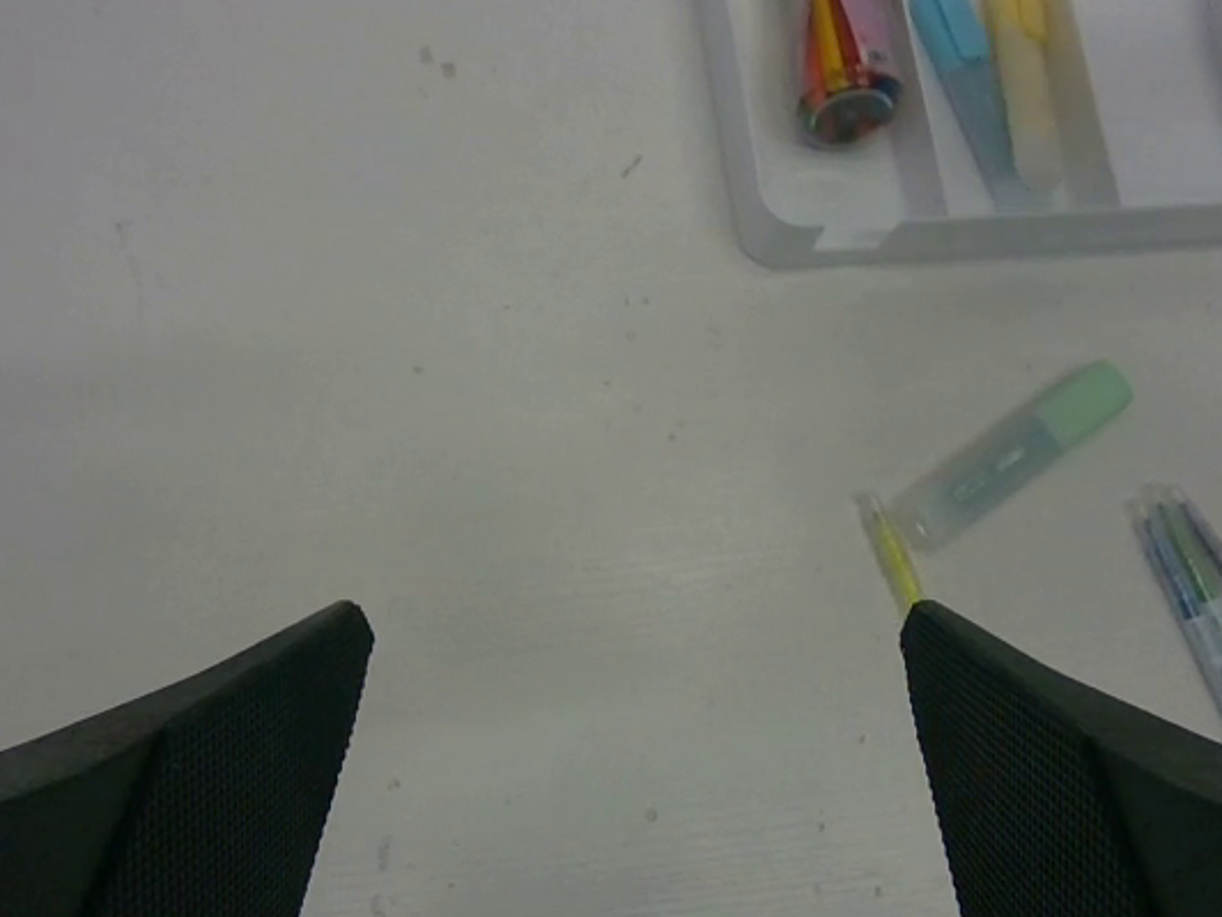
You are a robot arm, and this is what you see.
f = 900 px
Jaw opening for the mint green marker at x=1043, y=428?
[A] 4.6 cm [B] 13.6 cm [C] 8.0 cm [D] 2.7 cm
[D]
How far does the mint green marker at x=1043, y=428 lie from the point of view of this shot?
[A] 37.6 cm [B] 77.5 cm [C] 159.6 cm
[A]
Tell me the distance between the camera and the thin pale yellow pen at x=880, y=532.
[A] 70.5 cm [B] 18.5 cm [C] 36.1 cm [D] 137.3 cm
[C]
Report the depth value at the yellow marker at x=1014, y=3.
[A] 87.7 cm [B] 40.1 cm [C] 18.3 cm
[B]
